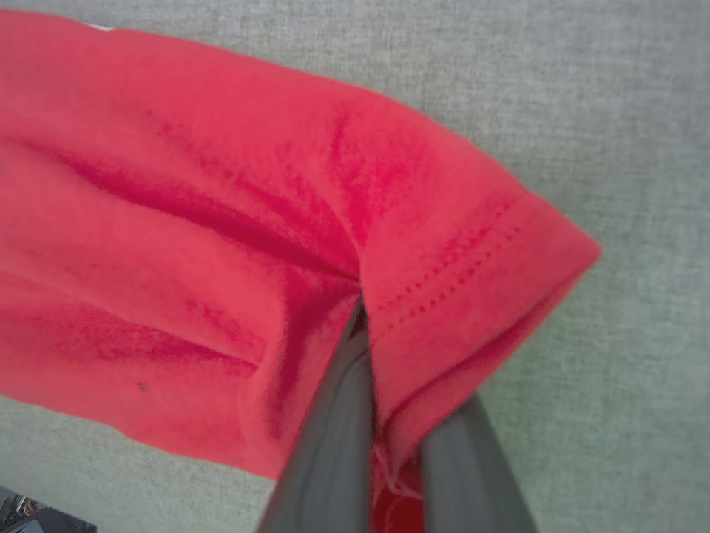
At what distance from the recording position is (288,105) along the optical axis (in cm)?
10.8

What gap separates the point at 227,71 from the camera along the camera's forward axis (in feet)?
0.366

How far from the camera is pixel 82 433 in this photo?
152 millimetres

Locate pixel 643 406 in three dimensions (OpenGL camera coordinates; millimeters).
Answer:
(80, -39, -92)

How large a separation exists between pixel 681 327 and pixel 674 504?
2.11 inches

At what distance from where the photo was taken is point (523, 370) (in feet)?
0.324

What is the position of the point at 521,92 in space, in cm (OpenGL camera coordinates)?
(4.4, 4.6, -9.1)

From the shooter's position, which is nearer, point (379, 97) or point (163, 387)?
point (379, 97)

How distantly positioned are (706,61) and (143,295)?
0.178 m

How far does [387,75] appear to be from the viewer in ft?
0.326

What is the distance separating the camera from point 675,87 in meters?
0.082

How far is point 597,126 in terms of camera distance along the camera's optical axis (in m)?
0.087

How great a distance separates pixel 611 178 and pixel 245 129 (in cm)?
10.5

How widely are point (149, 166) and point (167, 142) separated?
0.011m

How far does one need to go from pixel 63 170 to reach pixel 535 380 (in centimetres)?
16.9

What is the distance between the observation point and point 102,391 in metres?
0.138

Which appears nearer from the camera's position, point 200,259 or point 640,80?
point 640,80

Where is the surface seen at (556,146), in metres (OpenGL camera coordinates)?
(0.053, 0.032, -0.090)

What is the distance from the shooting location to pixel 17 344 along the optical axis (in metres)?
0.152

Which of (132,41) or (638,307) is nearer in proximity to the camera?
(638,307)

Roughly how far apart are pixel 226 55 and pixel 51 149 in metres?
0.076
